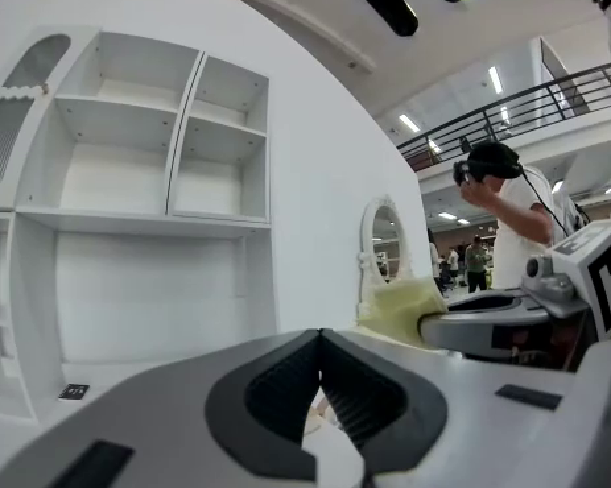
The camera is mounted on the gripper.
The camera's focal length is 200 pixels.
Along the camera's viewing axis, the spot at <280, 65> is 103.1 cm out.
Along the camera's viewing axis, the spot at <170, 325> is 60.4 cm out.
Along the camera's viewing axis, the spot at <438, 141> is 363.0 cm out.
